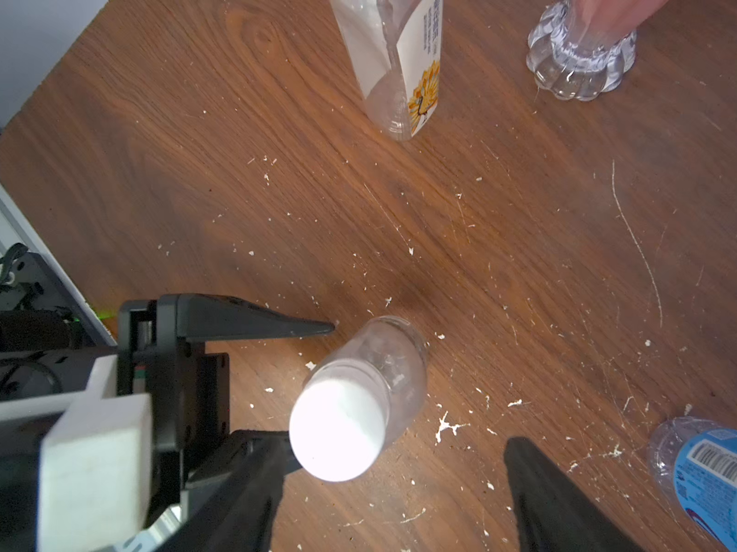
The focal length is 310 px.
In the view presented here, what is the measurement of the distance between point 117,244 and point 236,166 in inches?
6.02

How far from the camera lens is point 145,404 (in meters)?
0.111

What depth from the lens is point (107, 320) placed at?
0.339m

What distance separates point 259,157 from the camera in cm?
33.0

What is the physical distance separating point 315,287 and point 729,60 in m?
0.436

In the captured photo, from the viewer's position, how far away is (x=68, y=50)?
1.238 ft

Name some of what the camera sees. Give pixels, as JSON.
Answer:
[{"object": "white cap", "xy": [337, 433]}]

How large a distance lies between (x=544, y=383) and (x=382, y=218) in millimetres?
204

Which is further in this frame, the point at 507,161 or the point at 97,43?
the point at 97,43

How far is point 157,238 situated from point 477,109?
1.159 ft

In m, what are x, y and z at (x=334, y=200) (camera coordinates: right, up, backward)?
(-0.033, 0.071, -0.313)

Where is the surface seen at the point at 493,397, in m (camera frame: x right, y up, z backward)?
(0.114, -0.103, -0.275)

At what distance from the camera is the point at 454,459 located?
0.275 meters

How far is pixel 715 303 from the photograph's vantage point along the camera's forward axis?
10.02 inches

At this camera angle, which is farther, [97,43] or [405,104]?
[97,43]

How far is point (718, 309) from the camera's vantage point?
0.254 meters

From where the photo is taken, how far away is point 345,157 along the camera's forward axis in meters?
0.315

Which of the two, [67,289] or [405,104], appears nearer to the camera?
[405,104]
